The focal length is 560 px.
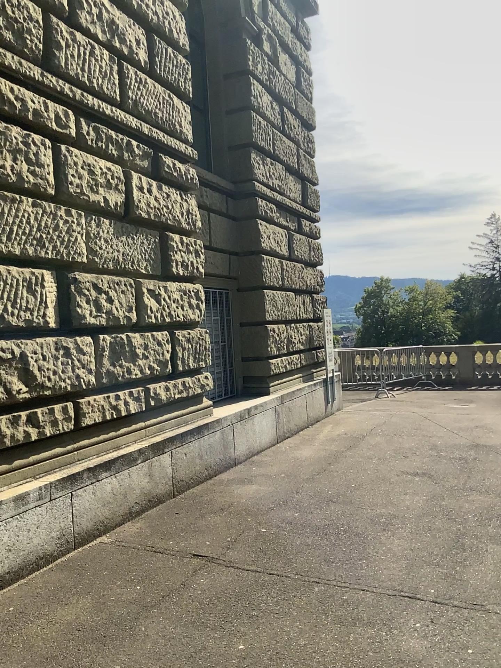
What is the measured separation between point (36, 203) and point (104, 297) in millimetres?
991

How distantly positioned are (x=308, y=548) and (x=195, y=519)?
3.36 ft

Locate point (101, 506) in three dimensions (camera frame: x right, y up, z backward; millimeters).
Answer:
(-1133, -1378, -4266)

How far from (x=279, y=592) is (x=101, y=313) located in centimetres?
263

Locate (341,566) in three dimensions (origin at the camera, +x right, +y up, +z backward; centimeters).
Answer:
(59, -154, -357)

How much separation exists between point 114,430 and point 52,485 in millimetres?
920

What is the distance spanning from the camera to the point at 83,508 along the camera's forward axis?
13.5ft

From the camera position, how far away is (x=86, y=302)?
4.55 meters

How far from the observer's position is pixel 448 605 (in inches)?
121

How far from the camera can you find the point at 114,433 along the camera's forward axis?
476cm

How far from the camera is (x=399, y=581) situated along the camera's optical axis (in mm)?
3344

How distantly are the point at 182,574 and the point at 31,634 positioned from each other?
0.95 metres

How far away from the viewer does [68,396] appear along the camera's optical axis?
167 inches

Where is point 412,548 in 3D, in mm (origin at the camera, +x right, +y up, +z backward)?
(1117, -1517, -3812)

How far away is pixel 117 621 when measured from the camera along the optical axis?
3.00 metres

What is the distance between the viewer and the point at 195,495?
499 cm

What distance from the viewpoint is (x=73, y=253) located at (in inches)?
175
